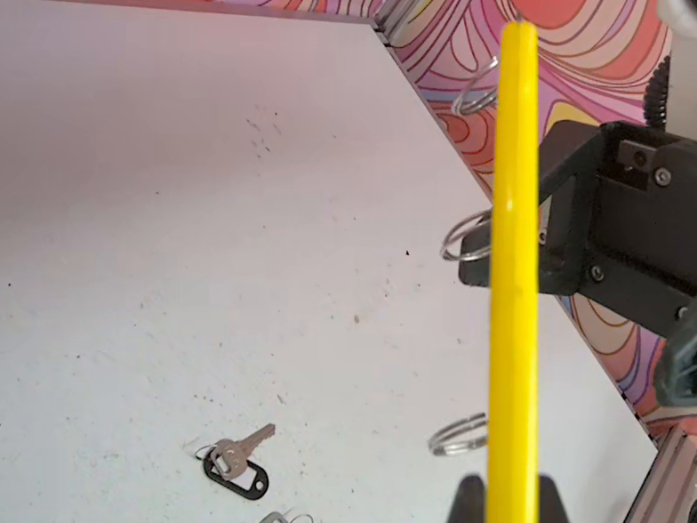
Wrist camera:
- If I'm looking through this camera, how far away is pixel (661, 238)? (in cm)
- 20.3 cm
- Distance of pixel (460, 10) from the lens? (in cm)
- 87.9 cm
- Give me the depth of pixel (338, 199). (in cm)
- 67.9 cm
- From where the camera stands, is pixel (261, 100) or pixel (292, 510) closer?
- pixel (292, 510)
- How far does pixel (292, 510) sit from pixel (261, 100)? (in cm)
- 40.3 cm
